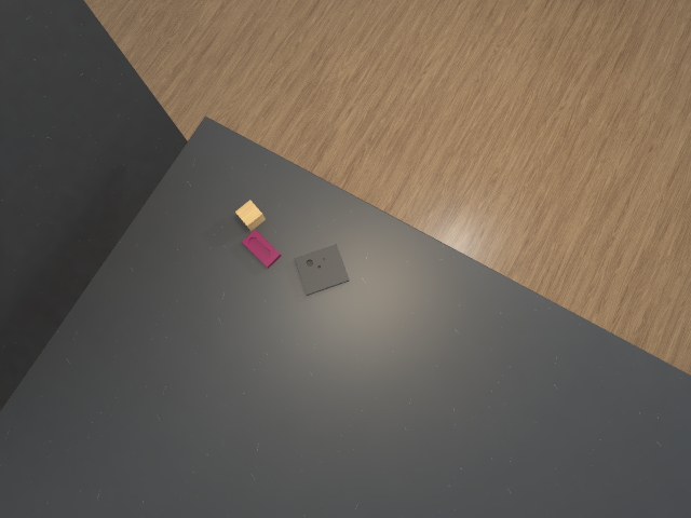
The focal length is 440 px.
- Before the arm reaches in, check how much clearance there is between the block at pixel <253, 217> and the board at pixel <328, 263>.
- 9.2 cm.
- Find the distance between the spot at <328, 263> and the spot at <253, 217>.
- 15.4 cm.
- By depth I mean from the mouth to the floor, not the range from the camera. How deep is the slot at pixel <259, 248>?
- 0.5 cm.
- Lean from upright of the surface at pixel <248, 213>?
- 90°.
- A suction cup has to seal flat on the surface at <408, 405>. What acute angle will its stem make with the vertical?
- 0°.
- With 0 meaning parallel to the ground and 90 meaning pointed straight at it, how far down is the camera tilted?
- 78°.
